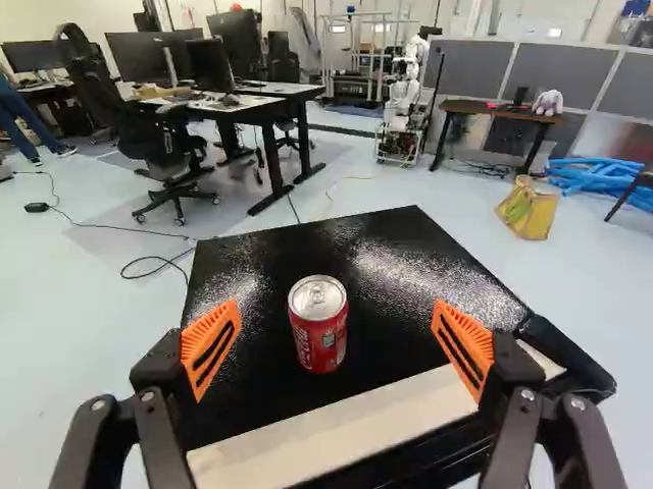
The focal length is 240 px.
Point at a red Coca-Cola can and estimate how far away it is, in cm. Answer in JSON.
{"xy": [318, 337], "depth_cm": 24.2}
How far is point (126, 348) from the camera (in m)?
1.10
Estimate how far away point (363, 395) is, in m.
0.27
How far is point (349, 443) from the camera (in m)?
0.24
